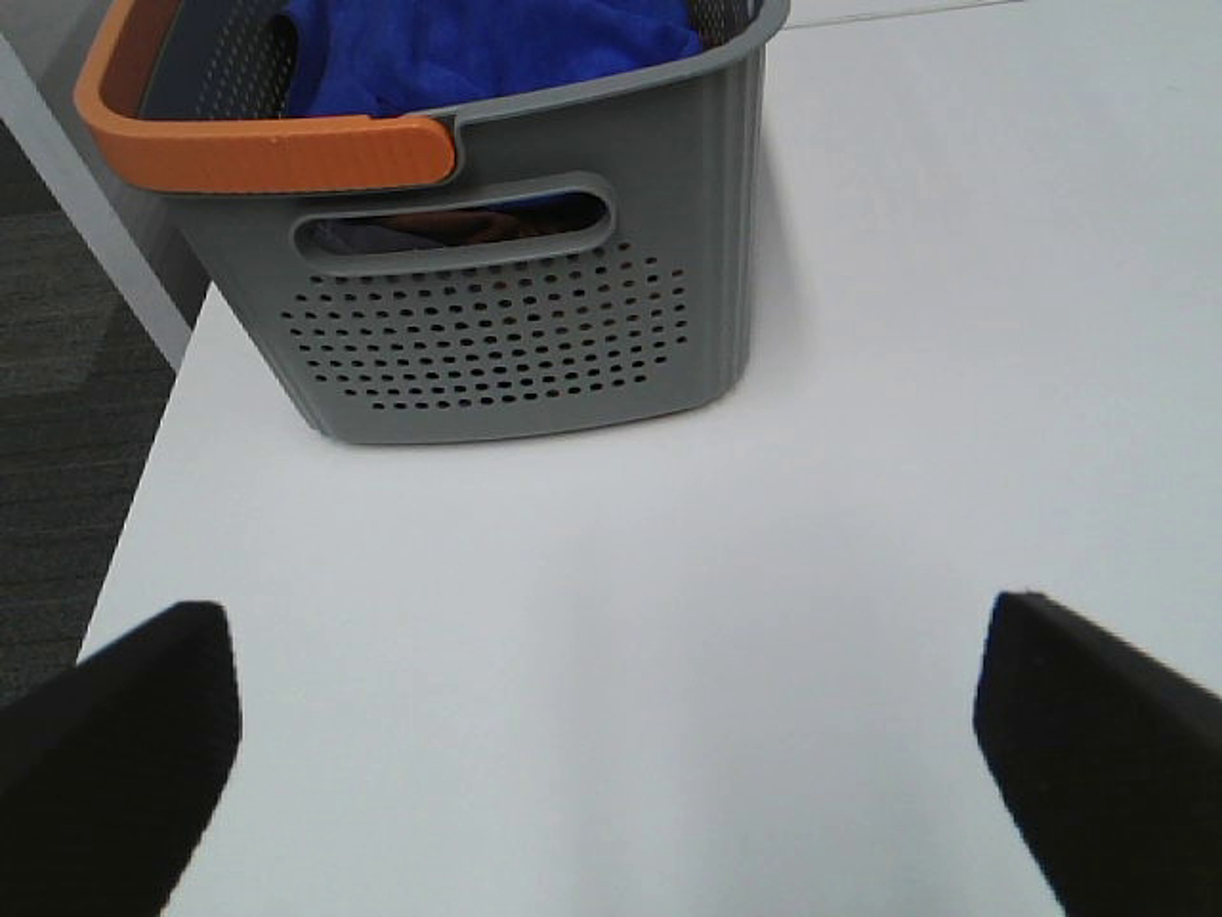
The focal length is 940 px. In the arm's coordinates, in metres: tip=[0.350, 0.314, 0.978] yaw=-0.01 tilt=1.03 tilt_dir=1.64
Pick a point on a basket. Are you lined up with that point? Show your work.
Basket: pixel (518, 325)
Where the gripper would land if it went straight down: below the picture
Offset right in the picture ≈ -0.054 m
Offset up in the picture ≈ 0.226 m
Picture right, in the arm's axes = (cos(yaw), sin(yaw)) = (cos(-0.01), sin(-0.01)) = (1.000, -0.010)
Picture up, in the arm's axes = (-sin(yaw), cos(yaw)) = (0.010, 1.000)
Move = offset right · picture right + offset up · picture up = -0.054 · (1.000, -0.010) + 0.226 · (0.010, 1.000) = (-0.052, 0.227) m
Goal = tip + move = (0.350, 0.314) + (-0.052, 0.227) = (0.298, 0.541) m
Length of the move = √((-0.052)² + 0.227²) = 0.233 m
Lined up (within 0.02 m)? 0.233 ≥ 0.02, so no
